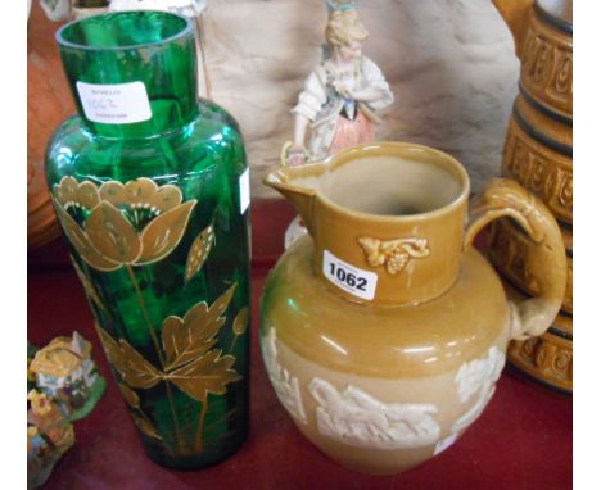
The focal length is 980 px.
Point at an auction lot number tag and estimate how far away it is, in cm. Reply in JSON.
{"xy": [114, 103], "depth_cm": 50.3}
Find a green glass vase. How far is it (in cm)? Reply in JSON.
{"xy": [158, 231], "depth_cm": 52.1}
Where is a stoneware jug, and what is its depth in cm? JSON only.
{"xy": [396, 302], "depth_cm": 53.6}
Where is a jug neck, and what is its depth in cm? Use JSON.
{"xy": [383, 221], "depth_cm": 51.0}
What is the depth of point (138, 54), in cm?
49.4
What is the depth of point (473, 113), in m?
0.843
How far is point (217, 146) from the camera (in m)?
0.531
